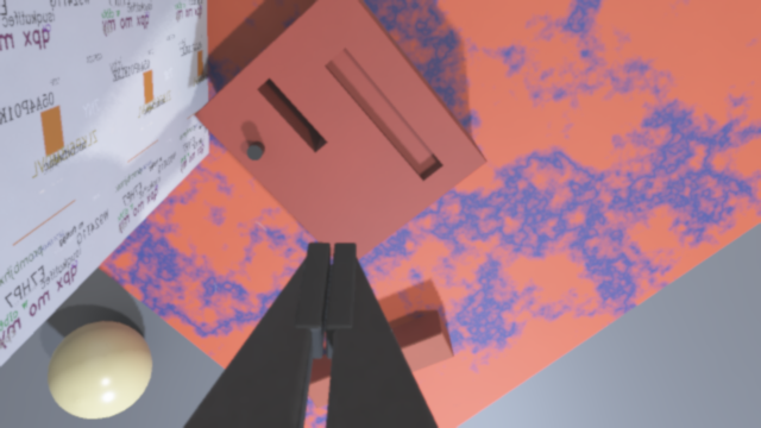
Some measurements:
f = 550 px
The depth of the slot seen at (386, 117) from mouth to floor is 6 millimeters.
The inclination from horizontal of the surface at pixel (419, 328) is 90 degrees.
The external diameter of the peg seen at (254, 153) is 7 millimeters.
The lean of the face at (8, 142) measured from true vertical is 0 degrees.
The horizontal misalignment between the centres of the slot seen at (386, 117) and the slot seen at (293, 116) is 44 millimeters.
